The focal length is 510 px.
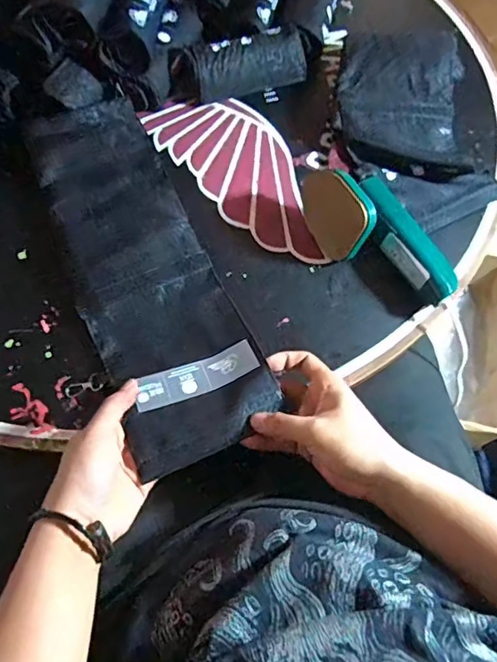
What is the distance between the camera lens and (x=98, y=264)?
54.1 cm

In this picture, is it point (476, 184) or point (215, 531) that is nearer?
point (215, 531)

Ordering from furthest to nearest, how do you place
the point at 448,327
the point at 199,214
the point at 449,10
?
the point at 448,327 > the point at 449,10 > the point at 199,214

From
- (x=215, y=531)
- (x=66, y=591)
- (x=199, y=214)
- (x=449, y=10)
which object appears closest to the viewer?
(x=66, y=591)

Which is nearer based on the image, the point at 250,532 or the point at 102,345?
the point at 250,532

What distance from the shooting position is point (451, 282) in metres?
0.51

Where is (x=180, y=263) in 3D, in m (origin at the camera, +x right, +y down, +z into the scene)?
(-0.072, -0.071, 0.536)

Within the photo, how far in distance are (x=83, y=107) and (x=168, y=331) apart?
307 millimetres

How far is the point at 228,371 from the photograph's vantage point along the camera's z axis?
1.545ft

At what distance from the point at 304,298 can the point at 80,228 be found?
256 millimetres

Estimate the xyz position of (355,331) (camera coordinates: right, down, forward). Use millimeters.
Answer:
(111, 1, 528)

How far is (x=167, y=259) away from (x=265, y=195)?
150 mm

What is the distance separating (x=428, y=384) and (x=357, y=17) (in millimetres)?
566

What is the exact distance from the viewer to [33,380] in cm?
49.4

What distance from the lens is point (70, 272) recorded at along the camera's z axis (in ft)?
1.78

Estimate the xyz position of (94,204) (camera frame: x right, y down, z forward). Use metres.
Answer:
(-0.172, -0.141, 0.569)

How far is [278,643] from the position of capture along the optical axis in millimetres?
309

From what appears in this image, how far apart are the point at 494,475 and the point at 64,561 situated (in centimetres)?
78.2

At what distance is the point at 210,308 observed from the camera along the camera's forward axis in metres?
0.52

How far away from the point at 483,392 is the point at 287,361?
62.9cm

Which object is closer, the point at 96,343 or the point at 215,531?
the point at 215,531

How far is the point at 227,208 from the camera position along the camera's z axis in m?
0.59

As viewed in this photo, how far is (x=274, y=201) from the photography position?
59.8 cm
